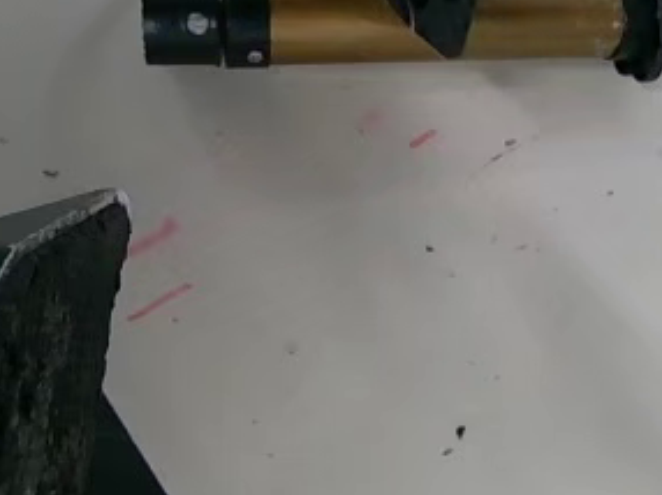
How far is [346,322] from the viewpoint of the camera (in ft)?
0.95

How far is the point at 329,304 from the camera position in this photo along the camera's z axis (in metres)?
0.29

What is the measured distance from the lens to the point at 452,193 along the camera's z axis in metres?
0.31

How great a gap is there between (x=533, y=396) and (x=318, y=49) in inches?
5.11

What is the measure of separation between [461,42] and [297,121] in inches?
2.69

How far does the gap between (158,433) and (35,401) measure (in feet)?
0.66

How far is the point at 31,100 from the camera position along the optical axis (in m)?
0.30

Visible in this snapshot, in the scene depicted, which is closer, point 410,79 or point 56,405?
point 56,405

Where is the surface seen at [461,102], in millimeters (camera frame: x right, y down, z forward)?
(46, -52, 318)

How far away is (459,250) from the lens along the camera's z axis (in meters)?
0.30

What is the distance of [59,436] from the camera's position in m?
0.08

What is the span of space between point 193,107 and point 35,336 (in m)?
0.24

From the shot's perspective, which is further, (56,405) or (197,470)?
(197,470)

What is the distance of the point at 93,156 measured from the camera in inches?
11.78

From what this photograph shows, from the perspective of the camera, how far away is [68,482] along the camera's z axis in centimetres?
8.6

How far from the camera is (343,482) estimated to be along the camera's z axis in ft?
0.89

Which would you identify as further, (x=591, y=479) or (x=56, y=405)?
(x=591, y=479)

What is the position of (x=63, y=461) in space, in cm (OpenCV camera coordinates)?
(-2.4, 1.9, 8.4)

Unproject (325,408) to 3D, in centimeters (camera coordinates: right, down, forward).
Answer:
(-0.2, 4.8, 27.9)

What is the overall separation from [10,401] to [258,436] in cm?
20.7

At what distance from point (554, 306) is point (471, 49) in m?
0.09
